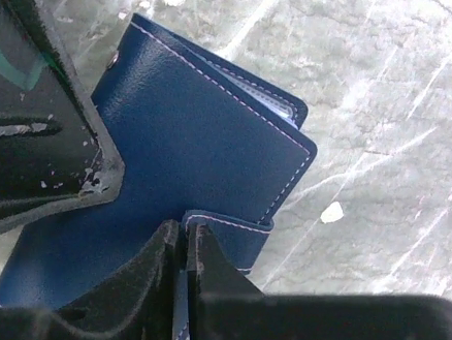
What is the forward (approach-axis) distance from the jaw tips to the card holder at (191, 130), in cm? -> 2.5 cm
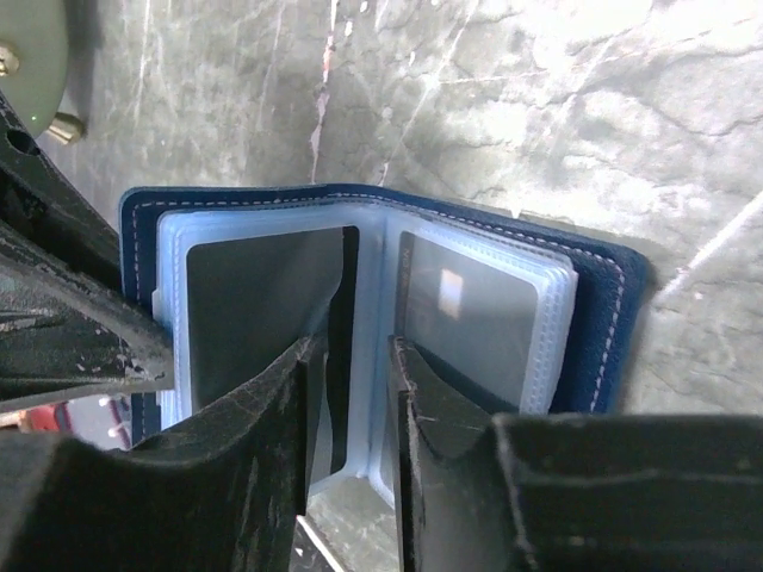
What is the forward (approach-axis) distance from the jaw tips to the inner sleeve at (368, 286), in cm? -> 1.7 cm
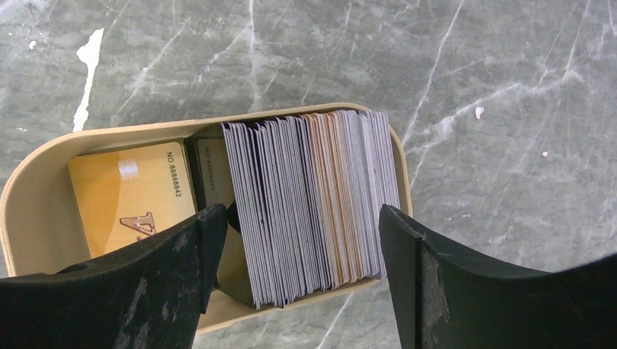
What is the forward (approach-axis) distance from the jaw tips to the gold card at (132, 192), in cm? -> 1.7 cm
